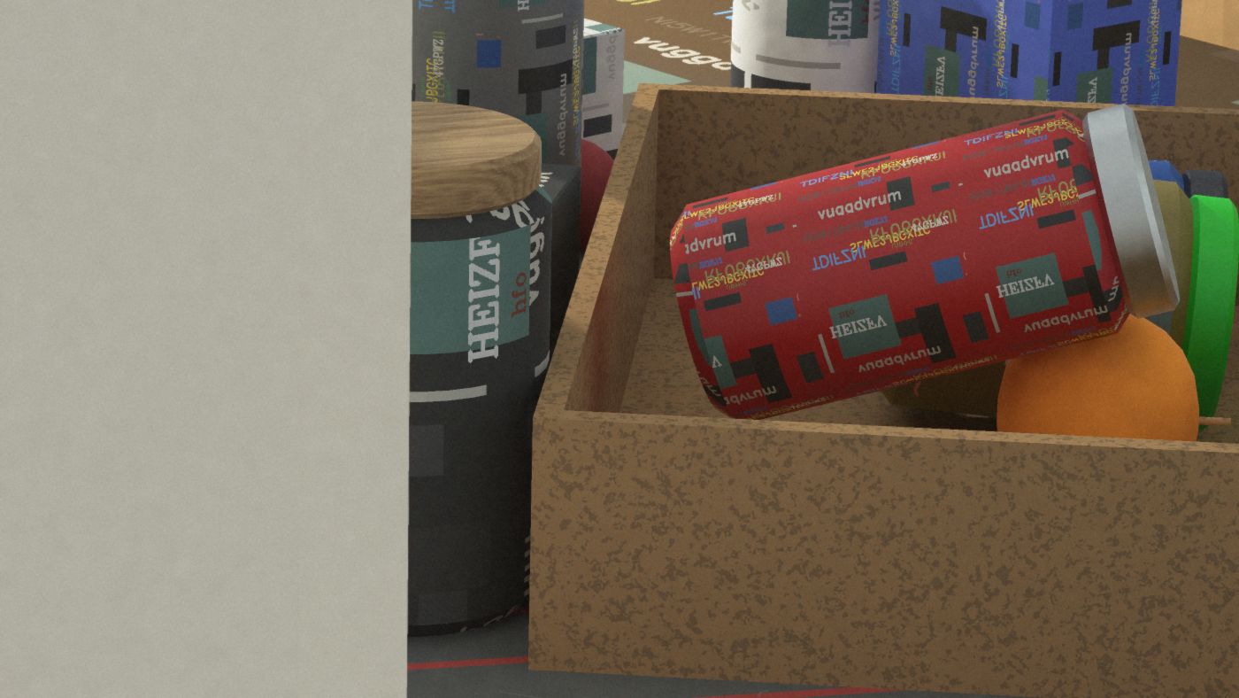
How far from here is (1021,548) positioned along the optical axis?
3.594ft

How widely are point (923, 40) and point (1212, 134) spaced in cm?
12.9

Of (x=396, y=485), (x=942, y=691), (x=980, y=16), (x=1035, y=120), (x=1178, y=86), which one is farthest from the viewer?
(x=1178, y=86)

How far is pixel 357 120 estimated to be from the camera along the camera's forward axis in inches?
22.32

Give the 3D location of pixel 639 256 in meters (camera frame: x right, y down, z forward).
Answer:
(0.007, -0.032, 1.386)

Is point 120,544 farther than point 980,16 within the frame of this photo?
No

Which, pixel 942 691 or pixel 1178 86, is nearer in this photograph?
pixel 942 691

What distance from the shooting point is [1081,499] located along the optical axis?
1090 millimetres

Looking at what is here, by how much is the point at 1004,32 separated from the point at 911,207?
316mm

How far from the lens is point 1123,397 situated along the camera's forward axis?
1.20 meters

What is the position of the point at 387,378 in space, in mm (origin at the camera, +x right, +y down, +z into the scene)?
(-34, 4, 583)

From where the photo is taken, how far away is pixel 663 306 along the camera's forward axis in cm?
143.6

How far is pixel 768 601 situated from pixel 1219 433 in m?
0.27

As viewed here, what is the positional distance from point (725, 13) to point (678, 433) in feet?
2.70

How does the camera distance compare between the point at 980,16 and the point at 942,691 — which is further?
the point at 980,16

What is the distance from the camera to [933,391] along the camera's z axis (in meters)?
1.29

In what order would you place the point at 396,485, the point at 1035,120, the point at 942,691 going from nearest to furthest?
the point at 396,485
the point at 942,691
the point at 1035,120

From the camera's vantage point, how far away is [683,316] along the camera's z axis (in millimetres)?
1185

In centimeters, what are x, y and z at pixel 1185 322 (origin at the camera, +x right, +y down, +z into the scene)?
(18.1, -0.8, 127.1)

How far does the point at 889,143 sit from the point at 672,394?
16.0cm

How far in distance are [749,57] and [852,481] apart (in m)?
0.48

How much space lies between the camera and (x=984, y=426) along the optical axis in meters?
1.32

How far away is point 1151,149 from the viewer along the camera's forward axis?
1440mm
